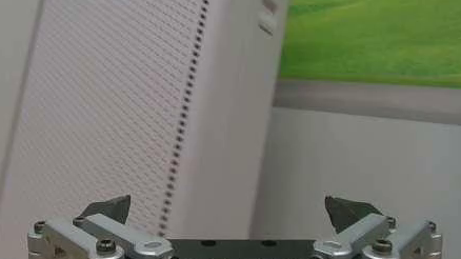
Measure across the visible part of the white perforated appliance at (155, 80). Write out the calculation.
Physical size ≈ 60.4 cm
Opposite edges: (30, 59), (271, 100)
Size in pixels = √((271 − 30)² + (100 − 59)²) = 244 px
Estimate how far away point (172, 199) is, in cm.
71.1
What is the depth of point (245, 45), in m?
0.817
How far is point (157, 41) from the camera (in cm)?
78.7
